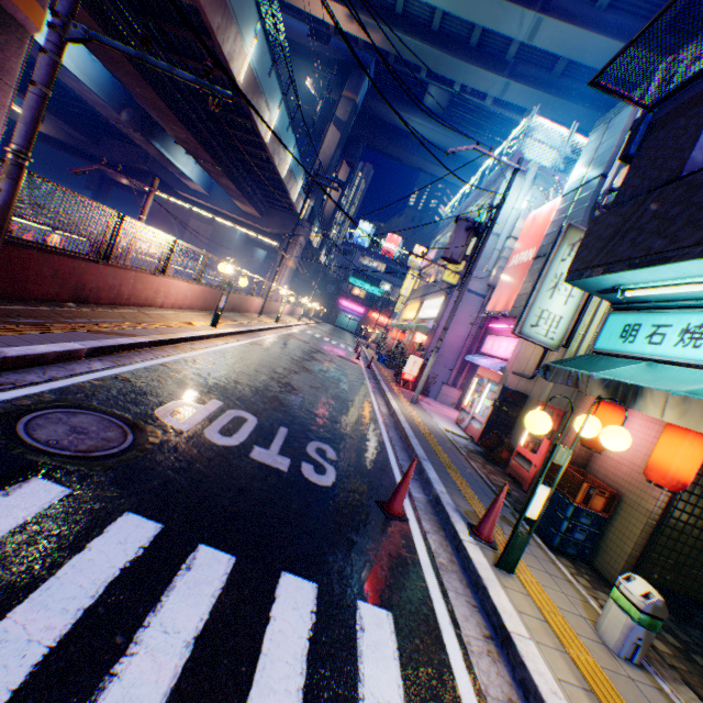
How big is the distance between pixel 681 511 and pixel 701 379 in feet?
10.2

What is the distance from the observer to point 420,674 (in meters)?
2.69

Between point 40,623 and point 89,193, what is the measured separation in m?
61.5

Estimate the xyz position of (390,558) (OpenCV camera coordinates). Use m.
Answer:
(0.44, 2.33, 3.95)

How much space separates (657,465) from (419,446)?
440cm

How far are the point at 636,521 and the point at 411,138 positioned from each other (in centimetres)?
4790

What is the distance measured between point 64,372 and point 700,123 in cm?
950

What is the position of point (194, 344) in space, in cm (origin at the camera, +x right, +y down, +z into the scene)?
(-428, -20, 962)

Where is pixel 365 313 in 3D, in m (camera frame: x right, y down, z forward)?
(2.66, -7.34, 68.06)

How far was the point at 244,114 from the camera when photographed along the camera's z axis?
17922 mm

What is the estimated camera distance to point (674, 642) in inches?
171

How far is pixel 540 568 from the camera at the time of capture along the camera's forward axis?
4738mm

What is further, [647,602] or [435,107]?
[435,107]

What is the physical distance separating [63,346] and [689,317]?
9042 millimetres

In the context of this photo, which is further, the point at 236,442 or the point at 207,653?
the point at 236,442

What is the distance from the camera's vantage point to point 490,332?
17.4 metres

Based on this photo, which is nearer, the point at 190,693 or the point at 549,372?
the point at 190,693

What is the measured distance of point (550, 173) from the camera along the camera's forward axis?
1767 cm

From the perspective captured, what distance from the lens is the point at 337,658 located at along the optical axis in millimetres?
2547

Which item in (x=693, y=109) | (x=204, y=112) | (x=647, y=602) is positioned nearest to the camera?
(x=647, y=602)

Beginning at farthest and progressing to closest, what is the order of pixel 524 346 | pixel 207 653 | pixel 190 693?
pixel 524 346 > pixel 207 653 > pixel 190 693

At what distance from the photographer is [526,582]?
422 centimetres

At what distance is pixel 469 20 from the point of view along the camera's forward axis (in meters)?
23.0
